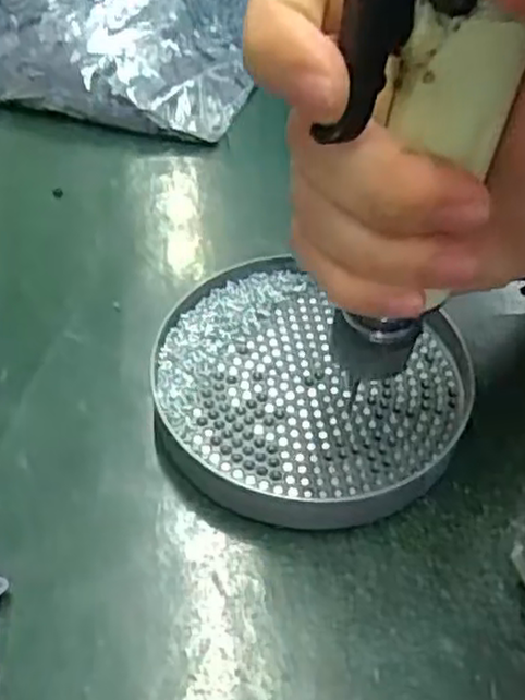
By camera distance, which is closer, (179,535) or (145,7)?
(179,535)

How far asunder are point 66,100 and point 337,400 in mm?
223

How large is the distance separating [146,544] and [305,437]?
0.067 meters

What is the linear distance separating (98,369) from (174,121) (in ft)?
0.508

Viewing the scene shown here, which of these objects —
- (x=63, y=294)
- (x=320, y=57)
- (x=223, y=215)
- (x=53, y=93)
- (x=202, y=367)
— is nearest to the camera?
(x=320, y=57)

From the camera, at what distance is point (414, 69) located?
0.192 metres

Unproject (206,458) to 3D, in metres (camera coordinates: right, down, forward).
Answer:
(-0.020, 0.038, 0.274)

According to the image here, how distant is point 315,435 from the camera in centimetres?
28.1

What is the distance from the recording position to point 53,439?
0.286m

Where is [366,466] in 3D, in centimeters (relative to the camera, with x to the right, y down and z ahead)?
(3.6, 4.0, 27.3)

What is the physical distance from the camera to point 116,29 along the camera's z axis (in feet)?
1.372

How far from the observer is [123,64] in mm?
409

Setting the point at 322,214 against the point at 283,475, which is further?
the point at 283,475

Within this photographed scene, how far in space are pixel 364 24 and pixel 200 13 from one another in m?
0.291

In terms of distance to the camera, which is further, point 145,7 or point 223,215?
point 145,7

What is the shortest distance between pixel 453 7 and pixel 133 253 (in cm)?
20.7

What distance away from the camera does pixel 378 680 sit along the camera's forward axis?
0.762ft

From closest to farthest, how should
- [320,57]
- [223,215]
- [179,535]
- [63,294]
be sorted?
1. [320,57]
2. [179,535]
3. [63,294]
4. [223,215]

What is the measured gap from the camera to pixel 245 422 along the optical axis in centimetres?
28.4

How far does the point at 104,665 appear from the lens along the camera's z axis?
0.231m

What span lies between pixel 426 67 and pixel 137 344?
168 millimetres

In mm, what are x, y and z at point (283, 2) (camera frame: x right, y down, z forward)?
(5, -76, 184)

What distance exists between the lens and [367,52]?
181 millimetres
